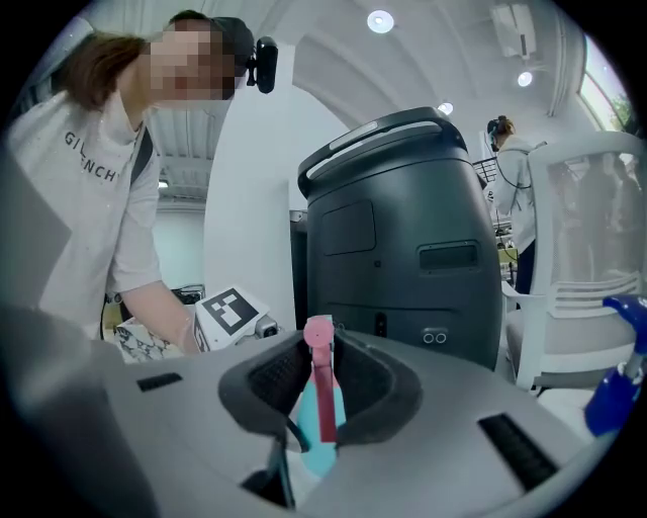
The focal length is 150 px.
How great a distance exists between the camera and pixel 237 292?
183 millimetres

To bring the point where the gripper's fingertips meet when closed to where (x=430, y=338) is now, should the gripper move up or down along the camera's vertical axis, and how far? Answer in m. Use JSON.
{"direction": "down", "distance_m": 0.113}

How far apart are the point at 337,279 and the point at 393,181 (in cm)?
27.7

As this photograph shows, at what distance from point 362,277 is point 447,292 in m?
0.183

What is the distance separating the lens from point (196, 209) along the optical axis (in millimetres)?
2991

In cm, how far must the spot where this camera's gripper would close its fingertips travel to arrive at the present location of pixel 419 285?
26.1

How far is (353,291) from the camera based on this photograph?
14.34 inches

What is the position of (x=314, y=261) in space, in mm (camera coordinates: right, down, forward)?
(-25, 15, 469)

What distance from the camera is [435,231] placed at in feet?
0.856

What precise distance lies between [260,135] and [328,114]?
9.465 ft

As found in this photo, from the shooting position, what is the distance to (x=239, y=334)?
0.140 meters

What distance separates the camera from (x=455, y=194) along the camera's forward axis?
0.241 m

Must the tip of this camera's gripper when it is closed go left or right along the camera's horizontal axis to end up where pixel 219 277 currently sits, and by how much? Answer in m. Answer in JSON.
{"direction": "left", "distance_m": 0.244}

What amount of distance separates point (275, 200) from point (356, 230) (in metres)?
0.260

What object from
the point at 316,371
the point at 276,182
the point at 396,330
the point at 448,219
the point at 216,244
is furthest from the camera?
the point at 276,182

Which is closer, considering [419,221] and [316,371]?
[316,371]

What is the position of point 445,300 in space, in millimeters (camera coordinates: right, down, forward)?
(238, 86, 244)

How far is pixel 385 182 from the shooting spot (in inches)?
12.52

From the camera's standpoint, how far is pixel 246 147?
38.2cm

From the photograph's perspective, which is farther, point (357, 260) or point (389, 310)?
point (357, 260)

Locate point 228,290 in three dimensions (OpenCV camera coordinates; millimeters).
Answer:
(-122, 44, 177)

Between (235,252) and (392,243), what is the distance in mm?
375

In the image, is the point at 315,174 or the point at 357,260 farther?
the point at 315,174

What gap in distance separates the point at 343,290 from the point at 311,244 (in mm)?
184

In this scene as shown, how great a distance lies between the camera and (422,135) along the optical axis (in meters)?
0.267

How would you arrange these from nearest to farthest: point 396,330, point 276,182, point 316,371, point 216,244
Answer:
point 316,371 → point 396,330 → point 216,244 → point 276,182

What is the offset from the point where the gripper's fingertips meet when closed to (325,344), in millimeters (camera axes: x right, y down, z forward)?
(8, 5, -13)
